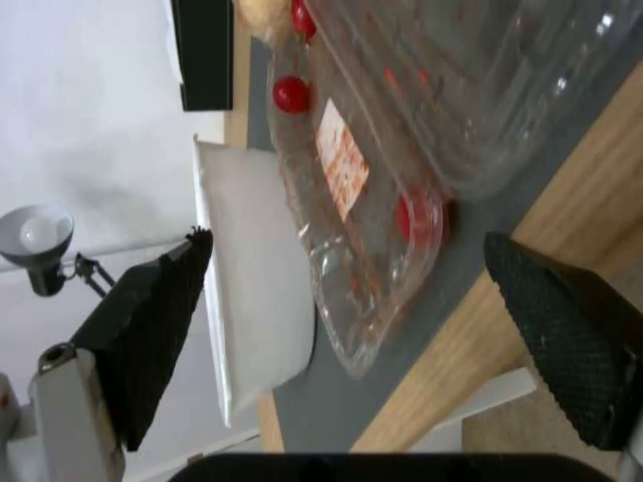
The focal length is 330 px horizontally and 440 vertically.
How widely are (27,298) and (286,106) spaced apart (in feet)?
3.472

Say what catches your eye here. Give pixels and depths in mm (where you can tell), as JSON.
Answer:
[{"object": "white bowl", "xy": [258, 281], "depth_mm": 274}, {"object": "clear plastic tray", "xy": [375, 174]}]

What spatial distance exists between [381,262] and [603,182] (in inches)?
4.44

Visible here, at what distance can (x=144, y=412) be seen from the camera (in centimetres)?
8.2

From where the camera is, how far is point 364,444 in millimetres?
245

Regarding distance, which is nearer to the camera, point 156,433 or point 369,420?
point 369,420

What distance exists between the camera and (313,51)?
255 millimetres

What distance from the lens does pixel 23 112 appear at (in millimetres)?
666

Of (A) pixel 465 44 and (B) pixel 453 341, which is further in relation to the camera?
(B) pixel 453 341

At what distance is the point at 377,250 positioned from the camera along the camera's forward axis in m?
0.200

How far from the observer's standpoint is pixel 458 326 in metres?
0.153

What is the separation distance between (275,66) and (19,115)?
69.2 centimetres

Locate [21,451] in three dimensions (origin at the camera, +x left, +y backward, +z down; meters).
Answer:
(0.060, -0.064, 0.031)

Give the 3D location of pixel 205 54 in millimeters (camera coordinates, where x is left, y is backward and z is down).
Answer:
(225, -622, -269)

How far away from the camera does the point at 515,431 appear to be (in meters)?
1.052

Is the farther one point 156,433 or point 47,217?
point 156,433

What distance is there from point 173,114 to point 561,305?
849 millimetres

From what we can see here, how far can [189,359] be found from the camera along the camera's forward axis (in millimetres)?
1220
